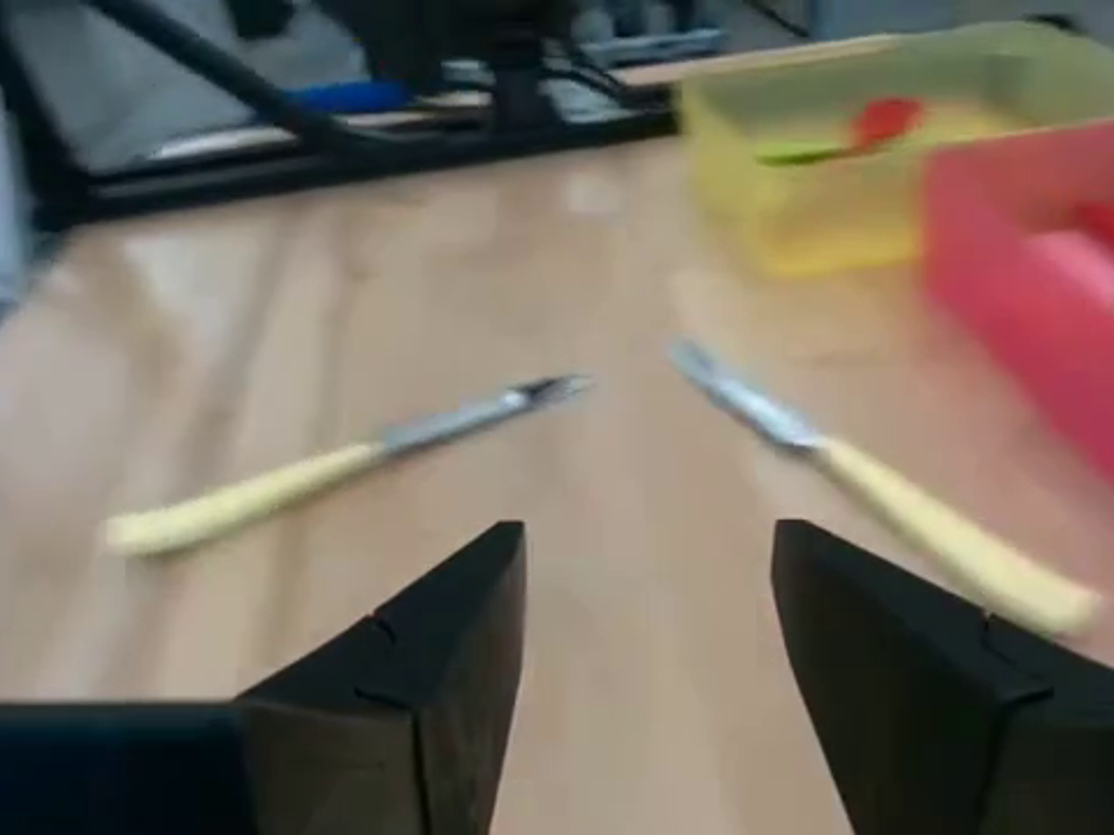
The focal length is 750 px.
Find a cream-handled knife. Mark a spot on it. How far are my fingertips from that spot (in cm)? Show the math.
Where the fingertips would meet: pixel (648, 550), depth: about 10.9 cm
Cream-handled knife: pixel (1022, 590), depth: about 24.3 cm
Forward = object depth - fingertip depth = 24.3 - 10.9 = 13.4 cm
Right of the fingertips: about 13.5 cm
Down from the fingertips: about 3.6 cm
Total distance = sqrt(forward^2 + right^2 + down^2) = sqrt(13.4^2 + 13.5^2 + 3.6^2) = 19.4 cm
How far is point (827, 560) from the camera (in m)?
0.09
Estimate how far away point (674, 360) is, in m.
0.37
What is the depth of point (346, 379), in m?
0.39
